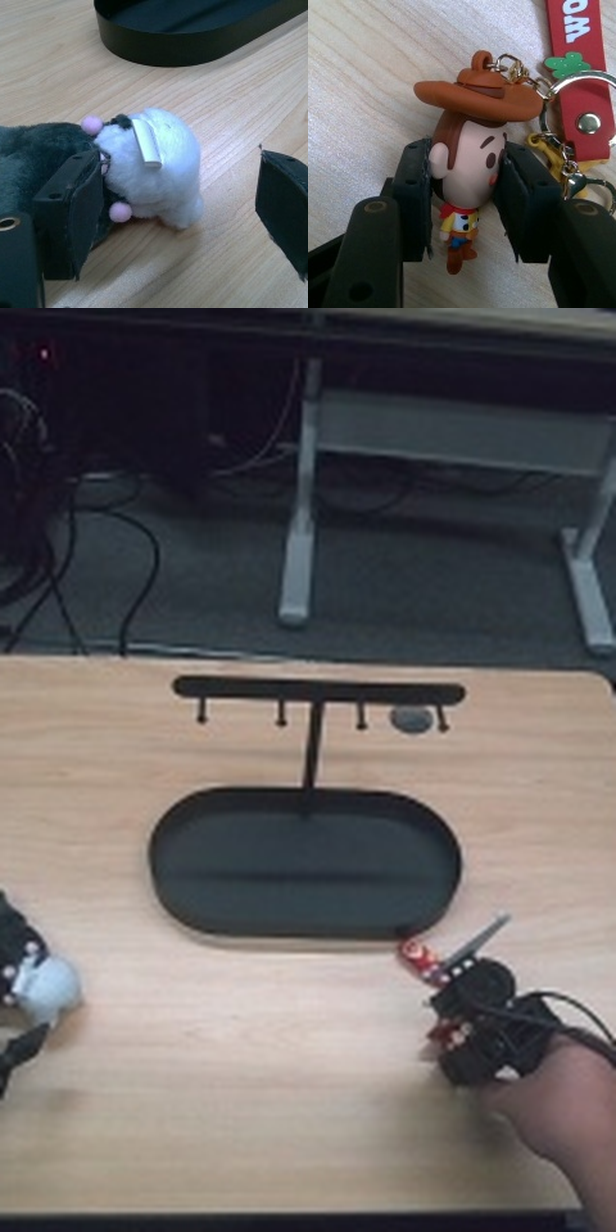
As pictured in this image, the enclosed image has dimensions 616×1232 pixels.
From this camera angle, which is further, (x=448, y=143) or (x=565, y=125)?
(x=565, y=125)

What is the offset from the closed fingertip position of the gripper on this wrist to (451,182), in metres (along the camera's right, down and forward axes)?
(-0.004, 0.002, -0.030)

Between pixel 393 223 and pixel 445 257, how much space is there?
5.8 cm

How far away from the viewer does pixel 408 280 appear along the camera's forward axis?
113 millimetres

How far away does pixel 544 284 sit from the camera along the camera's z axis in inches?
4.71

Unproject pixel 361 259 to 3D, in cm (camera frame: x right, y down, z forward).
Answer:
(-2.0, 2.1, 5.3)

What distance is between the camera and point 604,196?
117mm

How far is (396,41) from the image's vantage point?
10.2cm

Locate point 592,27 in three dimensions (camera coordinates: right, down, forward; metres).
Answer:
(0.045, -0.044, 0.100)

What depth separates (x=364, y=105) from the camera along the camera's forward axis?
0.338 ft

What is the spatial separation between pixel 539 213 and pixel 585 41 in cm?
6.5

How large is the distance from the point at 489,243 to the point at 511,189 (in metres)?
0.042

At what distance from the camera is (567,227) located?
67 millimetres

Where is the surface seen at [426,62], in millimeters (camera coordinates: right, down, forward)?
(-13, -34, 104)

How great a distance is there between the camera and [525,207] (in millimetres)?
74

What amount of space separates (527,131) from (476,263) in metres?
0.058

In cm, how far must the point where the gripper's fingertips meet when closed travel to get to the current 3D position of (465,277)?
4.5

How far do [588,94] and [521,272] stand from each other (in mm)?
75

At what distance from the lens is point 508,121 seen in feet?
0.257

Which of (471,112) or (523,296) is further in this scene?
(523,296)

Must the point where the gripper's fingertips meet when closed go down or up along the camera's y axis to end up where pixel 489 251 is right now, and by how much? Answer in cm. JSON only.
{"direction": "down", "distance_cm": 3.3}

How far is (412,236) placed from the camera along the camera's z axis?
76 millimetres

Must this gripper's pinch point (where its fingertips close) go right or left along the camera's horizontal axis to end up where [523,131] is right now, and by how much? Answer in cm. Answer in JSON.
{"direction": "right", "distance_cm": 2.3}
